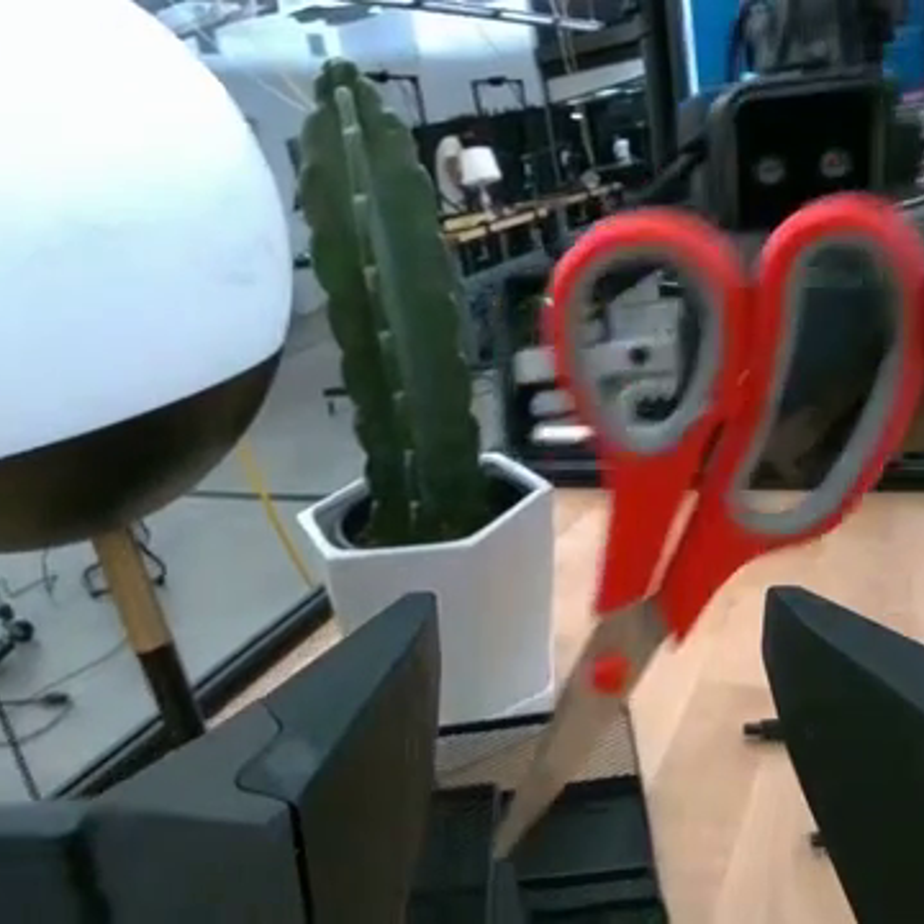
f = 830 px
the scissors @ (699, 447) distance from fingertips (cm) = 7.0
